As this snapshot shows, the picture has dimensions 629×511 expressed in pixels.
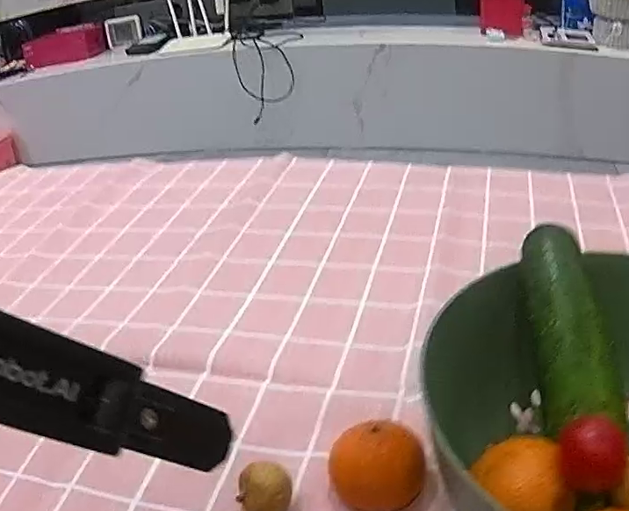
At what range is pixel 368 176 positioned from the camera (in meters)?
0.614

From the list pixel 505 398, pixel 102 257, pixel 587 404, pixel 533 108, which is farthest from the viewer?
pixel 533 108

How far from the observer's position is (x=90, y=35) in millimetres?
1988

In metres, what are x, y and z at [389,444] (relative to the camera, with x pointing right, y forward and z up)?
(0.033, 0.275, -0.081)

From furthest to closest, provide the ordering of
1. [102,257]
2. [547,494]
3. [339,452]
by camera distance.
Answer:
[102,257] > [339,452] > [547,494]

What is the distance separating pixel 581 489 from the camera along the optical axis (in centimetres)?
20.9

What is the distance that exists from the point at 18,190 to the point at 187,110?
1.194m

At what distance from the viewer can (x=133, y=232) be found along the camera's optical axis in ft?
1.850

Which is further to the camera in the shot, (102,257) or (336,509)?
(102,257)

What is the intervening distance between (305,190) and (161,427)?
0.460 metres

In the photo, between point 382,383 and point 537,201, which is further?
point 537,201

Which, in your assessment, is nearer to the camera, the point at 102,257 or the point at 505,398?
the point at 505,398

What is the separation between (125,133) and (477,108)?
1021 millimetres

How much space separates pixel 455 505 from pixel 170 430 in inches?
4.69

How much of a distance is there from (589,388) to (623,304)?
86 millimetres

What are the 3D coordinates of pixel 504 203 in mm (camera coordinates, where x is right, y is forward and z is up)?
(162, 550, 48)

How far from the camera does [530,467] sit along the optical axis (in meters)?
0.220

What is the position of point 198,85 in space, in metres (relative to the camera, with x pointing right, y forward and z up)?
(-0.325, 1.805, 0.488)

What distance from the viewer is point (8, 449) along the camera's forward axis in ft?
1.104

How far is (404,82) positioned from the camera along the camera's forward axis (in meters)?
1.690

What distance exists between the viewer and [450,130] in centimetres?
172.6

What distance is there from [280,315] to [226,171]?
276 millimetres

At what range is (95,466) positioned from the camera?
32.0 centimetres
